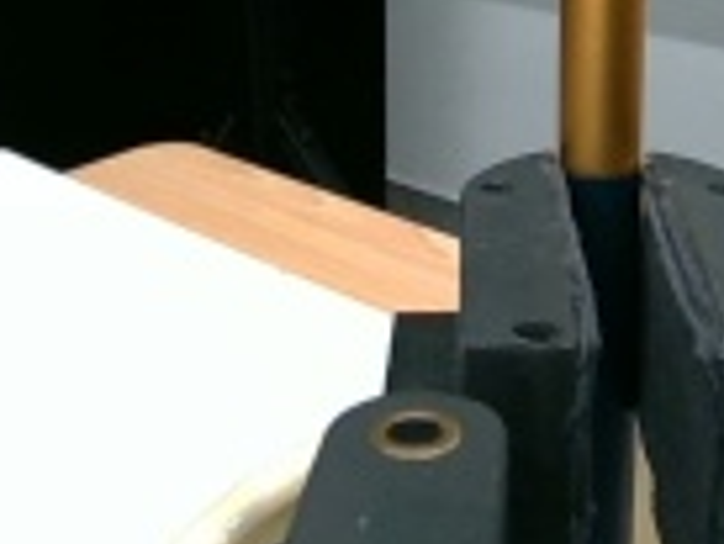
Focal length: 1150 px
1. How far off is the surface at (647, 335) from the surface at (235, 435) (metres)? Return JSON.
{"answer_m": 0.27}
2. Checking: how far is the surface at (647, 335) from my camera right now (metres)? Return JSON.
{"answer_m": 0.09}
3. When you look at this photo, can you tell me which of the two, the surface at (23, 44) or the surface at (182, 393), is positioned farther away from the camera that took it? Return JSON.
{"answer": "surface at (23, 44)"}
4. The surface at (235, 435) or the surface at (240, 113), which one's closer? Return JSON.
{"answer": "surface at (235, 435)"}
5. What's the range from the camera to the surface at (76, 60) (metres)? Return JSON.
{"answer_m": 1.48}
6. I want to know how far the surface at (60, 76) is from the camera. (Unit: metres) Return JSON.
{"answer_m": 1.47}
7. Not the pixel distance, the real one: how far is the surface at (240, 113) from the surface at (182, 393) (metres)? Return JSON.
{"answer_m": 1.20}
